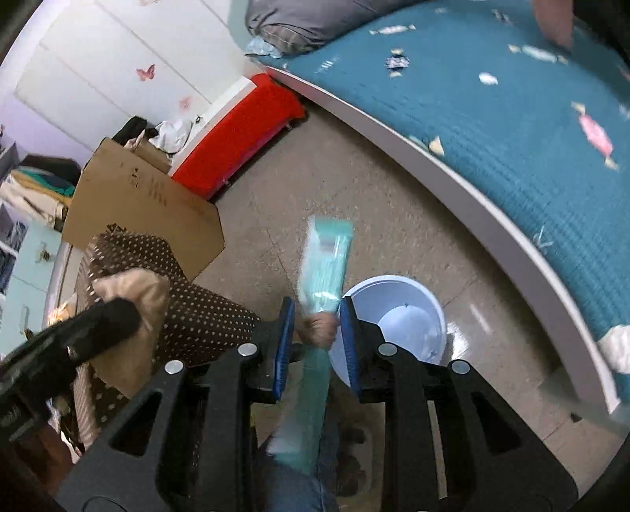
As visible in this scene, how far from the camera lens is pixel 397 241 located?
2.508 feet

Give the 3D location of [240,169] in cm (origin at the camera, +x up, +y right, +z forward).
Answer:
(45.4, -47.8, 142.5)

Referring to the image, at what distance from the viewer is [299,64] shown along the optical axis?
2.424ft

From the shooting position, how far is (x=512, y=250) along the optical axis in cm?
27.4

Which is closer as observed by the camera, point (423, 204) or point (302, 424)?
point (302, 424)

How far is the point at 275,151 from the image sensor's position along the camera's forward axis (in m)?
1.31

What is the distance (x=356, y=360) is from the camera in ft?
0.24

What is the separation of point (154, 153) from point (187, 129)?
0.25 metres

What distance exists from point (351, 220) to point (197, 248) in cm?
78.8

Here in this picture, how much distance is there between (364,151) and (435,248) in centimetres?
52.4

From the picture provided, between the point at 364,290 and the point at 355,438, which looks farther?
the point at 355,438

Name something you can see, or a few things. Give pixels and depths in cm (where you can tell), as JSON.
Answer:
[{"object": "cardboard box", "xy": [138, 205], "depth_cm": 83.4}, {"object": "table", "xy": [189, 311], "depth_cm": 24.9}, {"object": "speckled floor", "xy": [354, 189], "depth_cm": 93.0}, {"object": "pale blue bin", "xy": [398, 315], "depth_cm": 64.3}, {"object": "bed", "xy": [512, 130]}, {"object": "low chest", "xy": [236, 134], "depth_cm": 115.5}]

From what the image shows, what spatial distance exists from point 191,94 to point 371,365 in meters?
1.63

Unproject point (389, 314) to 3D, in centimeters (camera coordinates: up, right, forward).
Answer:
(-20.8, 20.9, 65.3)

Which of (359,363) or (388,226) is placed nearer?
(359,363)

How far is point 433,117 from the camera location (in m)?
0.35

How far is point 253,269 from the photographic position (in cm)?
104.7

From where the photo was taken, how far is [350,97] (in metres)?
0.51
